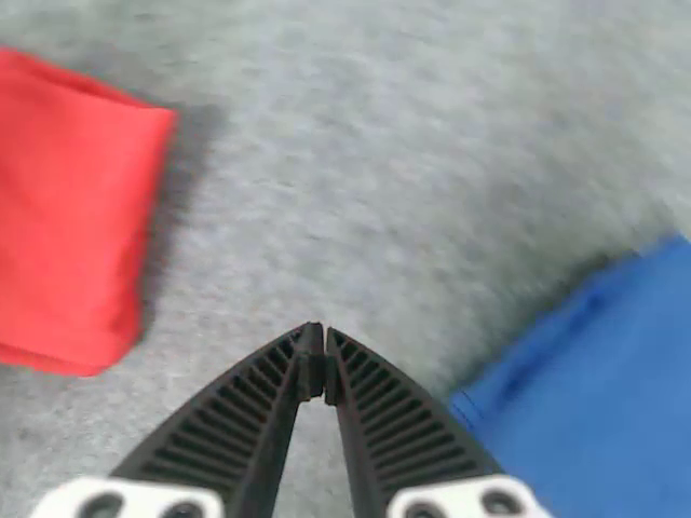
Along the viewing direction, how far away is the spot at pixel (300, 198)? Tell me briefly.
27.7 centimeters or so.

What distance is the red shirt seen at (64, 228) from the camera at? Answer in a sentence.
The camera is 23.6 centimeters from the red shirt seen at (64, 228).

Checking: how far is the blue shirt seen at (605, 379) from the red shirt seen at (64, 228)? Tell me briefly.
Somewhere around 27.1 centimeters.

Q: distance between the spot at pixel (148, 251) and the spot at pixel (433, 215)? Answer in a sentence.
I get 16.2 centimeters.

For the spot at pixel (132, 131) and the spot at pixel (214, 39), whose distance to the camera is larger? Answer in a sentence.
The spot at pixel (214, 39) is the farther one.

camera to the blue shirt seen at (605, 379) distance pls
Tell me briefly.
About 23.6 centimeters.

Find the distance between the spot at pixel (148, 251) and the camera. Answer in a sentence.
The spot at pixel (148, 251) sits about 26.7 centimeters away.

